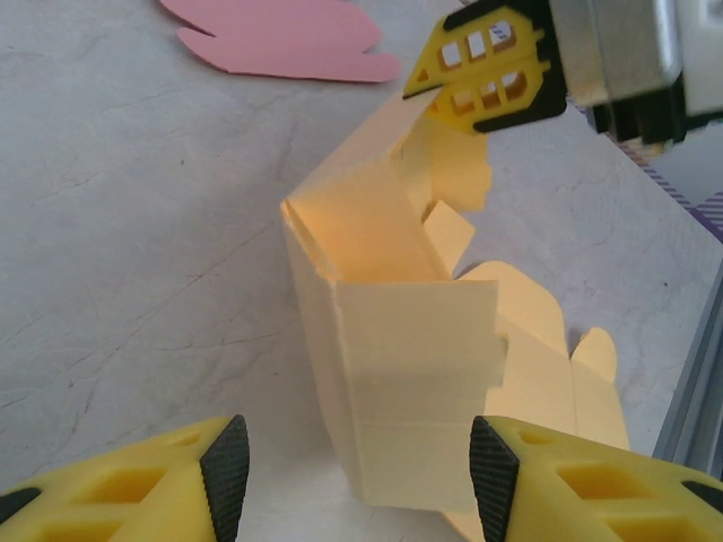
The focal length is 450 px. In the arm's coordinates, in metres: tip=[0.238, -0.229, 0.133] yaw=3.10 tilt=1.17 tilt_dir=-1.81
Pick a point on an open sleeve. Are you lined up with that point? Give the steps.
Open sleeve: at (395, 363)
Spot straight below the gripper: (239, 527)
Error right in the image ≈ 0.015 m
Error up in the image ≈ 0.024 m
Image right, in the arm's axes = (cos(yaw), sin(yaw)) = (cos(3.10), sin(3.10)) = (-0.999, 0.042)
Image up, in the arm's axes = (-sin(yaw), cos(yaw)) = (-0.042, -0.999)
Move = error right × image right + error up × image up = 0.015 × (-0.999, 0.042) + 0.024 × (-0.042, -0.999) = (-0.016, -0.023) m
Goal = tip + move = (0.238, -0.229) + (-0.016, -0.023) = (0.222, -0.252) m
Distance to move = √((-0.016)² + (-0.023)²) = 0.028 m
Lined up (within 0.02 m)? 0.028 ≥ 0.02, so no
